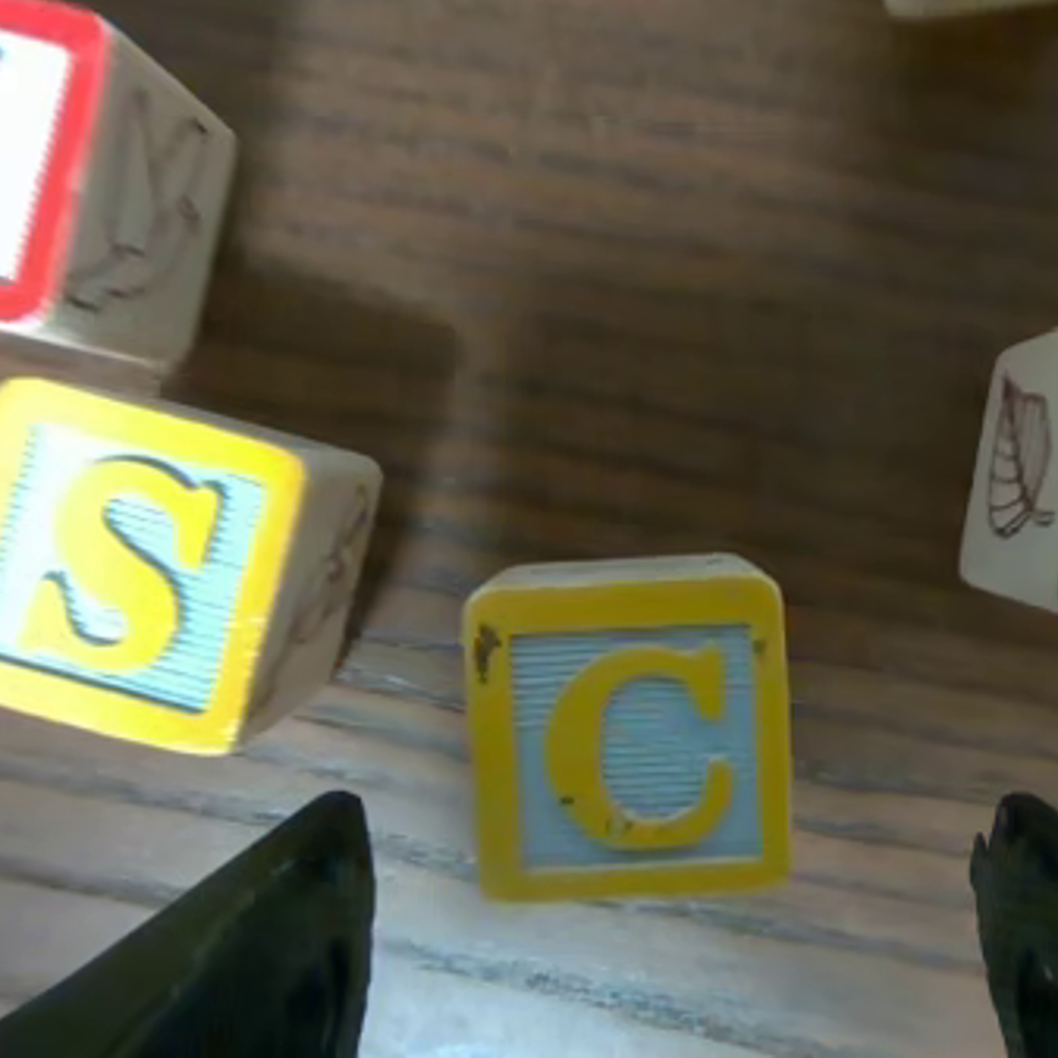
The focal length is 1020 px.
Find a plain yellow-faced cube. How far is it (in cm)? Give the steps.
Position in the image: (623, 648)
Endpoints: (473, 736), (787, 719)
Apparent size = sqrt((787 - 473)**2 + (736 - 719)**2) = 314 px
Physical size ~ 2.9 cm
Distance from the camera = focal length * physical size / apparent size = 1020 * 2.9 / 314 = 9.4 cm
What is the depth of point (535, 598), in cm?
9.4
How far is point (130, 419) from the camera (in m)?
0.093
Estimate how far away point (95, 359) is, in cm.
12.2
